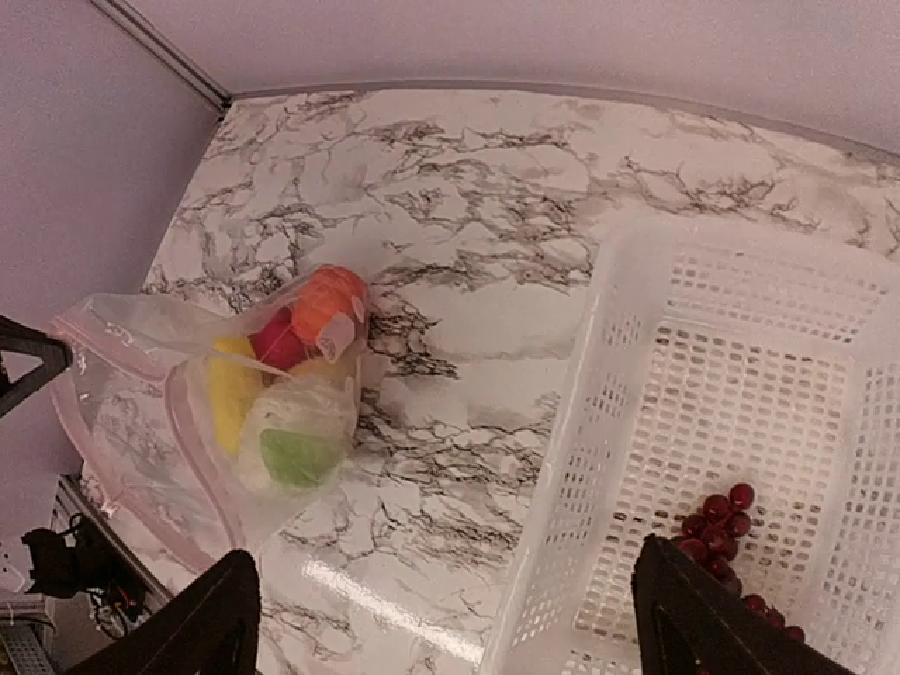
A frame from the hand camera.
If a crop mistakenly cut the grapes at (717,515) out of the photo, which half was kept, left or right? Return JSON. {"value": "left"}
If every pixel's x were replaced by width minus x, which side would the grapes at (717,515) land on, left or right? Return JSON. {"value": "left"}
